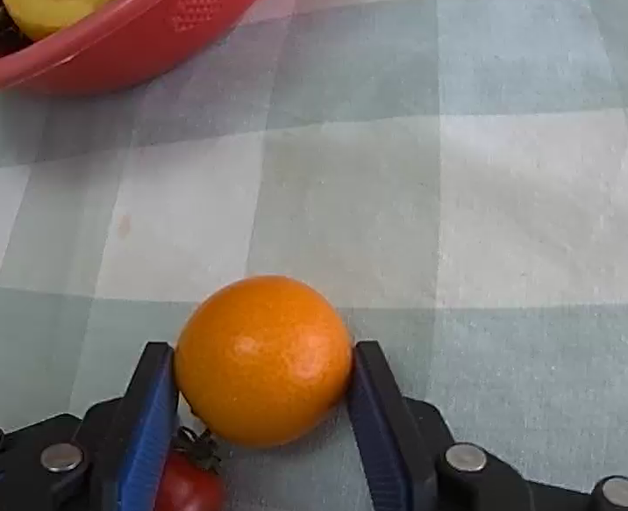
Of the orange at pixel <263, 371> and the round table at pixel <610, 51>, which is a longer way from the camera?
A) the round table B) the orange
A
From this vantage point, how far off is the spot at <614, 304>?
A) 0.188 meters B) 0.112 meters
B
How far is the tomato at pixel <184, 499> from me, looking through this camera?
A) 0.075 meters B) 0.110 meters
B
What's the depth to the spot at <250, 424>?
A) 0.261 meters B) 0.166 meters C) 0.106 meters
C
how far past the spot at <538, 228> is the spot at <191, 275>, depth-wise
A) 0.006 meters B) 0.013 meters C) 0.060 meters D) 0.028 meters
D
